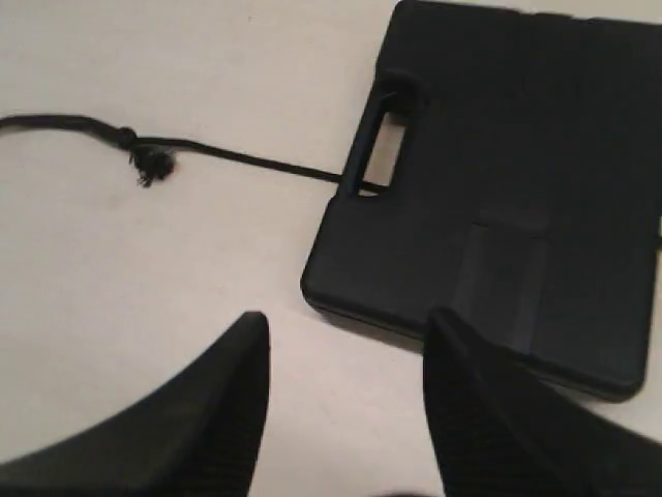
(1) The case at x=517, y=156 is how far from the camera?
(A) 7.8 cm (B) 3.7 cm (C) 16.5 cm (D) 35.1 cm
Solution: (D) 35.1 cm
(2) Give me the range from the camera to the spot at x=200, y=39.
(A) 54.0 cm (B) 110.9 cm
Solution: (A) 54.0 cm
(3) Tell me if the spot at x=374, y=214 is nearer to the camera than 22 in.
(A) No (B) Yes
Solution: (B) Yes
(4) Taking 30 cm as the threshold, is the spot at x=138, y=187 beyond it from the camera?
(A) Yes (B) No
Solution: (A) Yes
